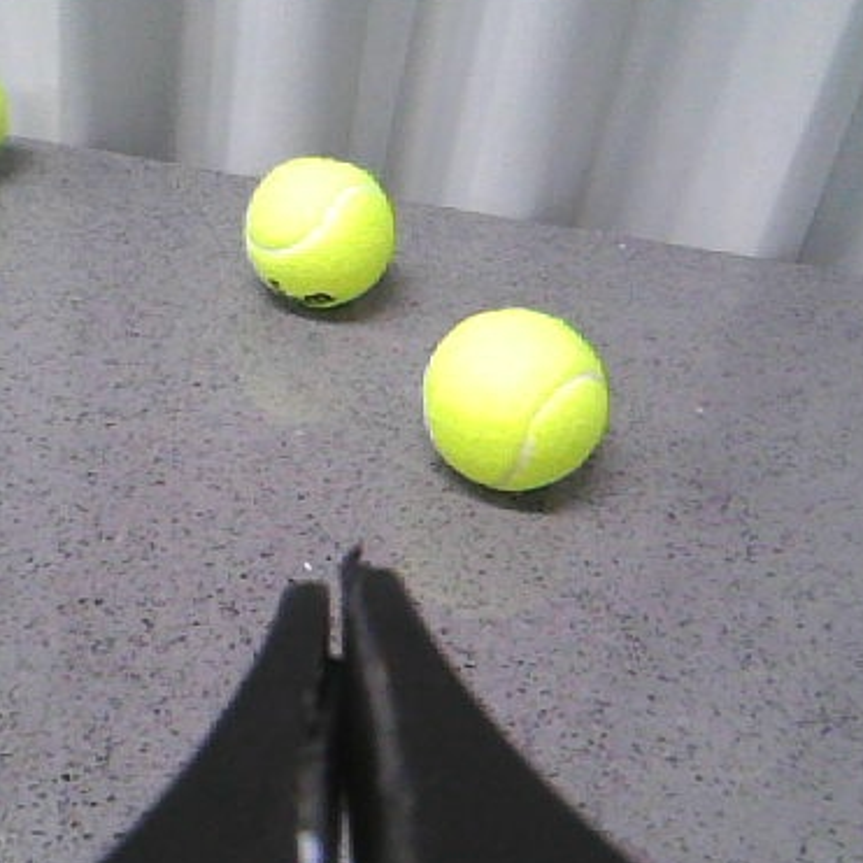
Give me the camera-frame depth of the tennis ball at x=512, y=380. 397mm.
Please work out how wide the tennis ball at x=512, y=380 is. 64mm.
